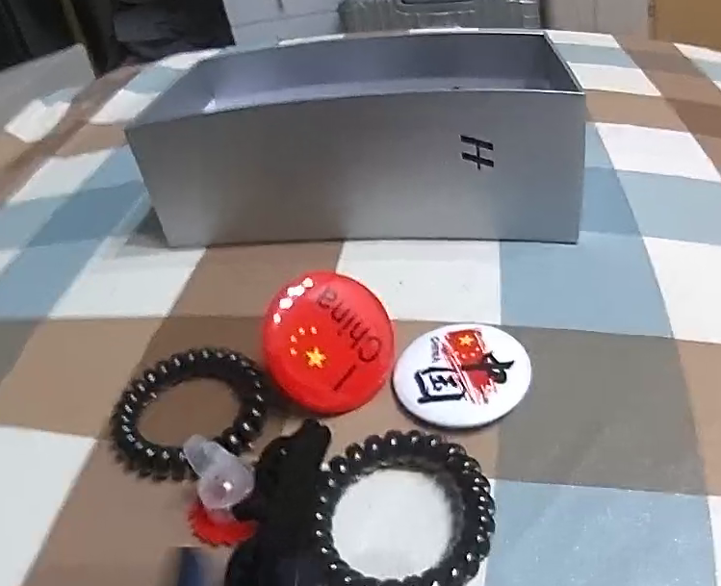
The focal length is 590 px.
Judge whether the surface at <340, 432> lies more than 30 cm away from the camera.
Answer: no
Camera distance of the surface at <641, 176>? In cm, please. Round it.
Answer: Somewhere near 28 cm.
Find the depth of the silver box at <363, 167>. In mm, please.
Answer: It's 227 mm away.
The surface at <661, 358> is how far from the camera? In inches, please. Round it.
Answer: Somewhere near 7 in.
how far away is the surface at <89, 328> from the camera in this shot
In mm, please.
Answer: Maybe 229 mm.
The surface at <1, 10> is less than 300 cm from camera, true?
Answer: yes
